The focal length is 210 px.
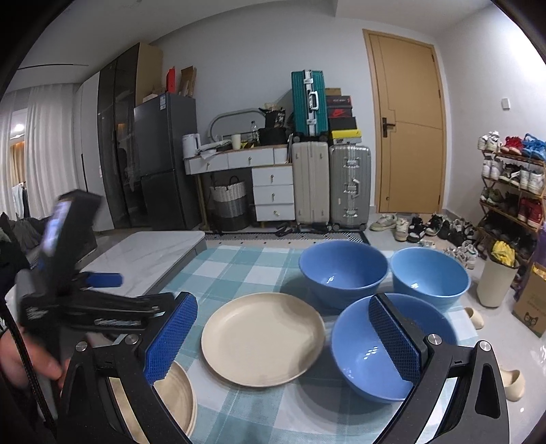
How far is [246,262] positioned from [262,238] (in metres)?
1.20

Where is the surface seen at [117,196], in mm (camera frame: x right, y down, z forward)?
(-2082, -520, 1999)

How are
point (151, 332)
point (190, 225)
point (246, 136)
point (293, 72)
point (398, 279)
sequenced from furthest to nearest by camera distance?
1. point (190, 225)
2. point (246, 136)
3. point (293, 72)
4. point (398, 279)
5. point (151, 332)

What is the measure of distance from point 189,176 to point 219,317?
195.0cm

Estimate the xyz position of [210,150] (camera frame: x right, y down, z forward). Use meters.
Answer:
(-0.634, -0.768, 1.665)

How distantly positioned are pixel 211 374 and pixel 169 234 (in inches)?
37.29

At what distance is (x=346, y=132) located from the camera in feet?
5.07

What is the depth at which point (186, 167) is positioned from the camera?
5.736 ft

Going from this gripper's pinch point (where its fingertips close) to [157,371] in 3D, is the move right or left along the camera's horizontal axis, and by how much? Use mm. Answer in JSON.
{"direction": "left", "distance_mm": 52}

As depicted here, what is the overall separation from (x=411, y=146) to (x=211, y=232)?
2.30 metres

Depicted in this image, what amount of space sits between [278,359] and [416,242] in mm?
1617

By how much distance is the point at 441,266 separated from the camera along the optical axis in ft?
1.12

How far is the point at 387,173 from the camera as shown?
1977 mm

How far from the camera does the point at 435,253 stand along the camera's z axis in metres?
0.36

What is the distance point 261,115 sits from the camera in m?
1.85

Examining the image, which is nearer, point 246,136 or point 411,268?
point 411,268

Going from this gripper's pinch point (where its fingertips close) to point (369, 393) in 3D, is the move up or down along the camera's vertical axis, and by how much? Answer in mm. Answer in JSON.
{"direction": "down", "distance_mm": 108}

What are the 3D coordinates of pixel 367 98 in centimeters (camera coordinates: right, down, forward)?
(87.3, -142.5, 167.7)

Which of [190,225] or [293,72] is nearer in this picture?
[293,72]

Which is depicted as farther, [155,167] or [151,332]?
[155,167]

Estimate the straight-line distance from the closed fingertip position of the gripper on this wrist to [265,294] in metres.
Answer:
0.27

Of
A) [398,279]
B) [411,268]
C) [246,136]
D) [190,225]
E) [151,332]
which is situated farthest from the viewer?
[190,225]

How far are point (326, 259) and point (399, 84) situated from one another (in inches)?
91.57

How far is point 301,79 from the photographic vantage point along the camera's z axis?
1348mm

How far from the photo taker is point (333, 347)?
208mm

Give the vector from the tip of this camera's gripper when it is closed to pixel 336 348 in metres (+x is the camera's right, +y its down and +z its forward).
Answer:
(0.062, 0.092, 0.086)

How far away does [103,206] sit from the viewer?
2030 mm
